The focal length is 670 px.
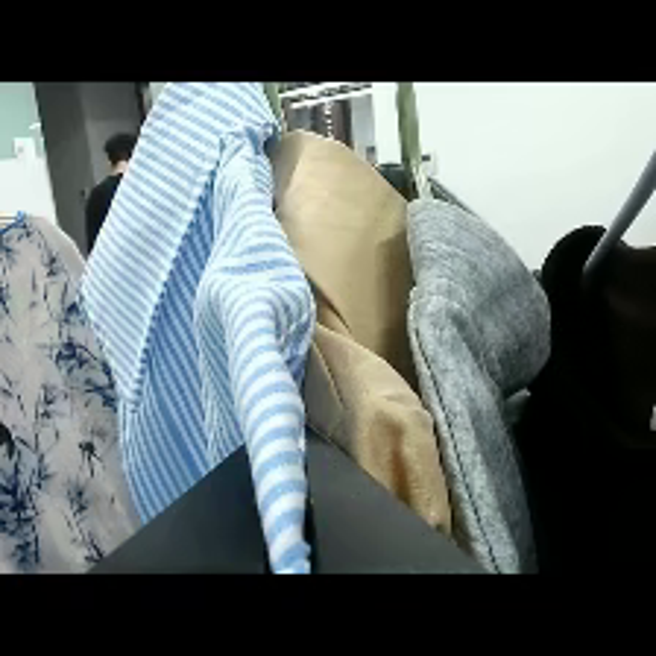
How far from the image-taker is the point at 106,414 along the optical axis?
0.932m

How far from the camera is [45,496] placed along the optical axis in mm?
797

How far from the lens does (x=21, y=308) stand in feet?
2.753

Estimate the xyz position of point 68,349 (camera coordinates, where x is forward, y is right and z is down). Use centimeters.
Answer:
(89.5, -28.8, -1.9)

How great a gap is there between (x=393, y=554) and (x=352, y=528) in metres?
0.011

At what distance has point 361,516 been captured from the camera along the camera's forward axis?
0.114 metres

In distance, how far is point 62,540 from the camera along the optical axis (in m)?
0.801

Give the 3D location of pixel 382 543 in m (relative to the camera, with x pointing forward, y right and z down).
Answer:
(0.105, 0.015, 0.028)

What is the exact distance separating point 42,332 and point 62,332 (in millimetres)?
37

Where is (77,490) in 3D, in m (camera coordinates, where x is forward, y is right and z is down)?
(0.845, -0.261, 0.159)

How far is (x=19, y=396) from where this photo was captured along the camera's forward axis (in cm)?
79.9

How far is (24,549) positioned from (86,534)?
9.9 centimetres

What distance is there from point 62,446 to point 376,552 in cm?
80.1

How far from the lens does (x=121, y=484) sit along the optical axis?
92.2 cm

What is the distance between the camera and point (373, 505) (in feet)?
0.387

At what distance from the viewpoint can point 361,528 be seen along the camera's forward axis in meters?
0.110
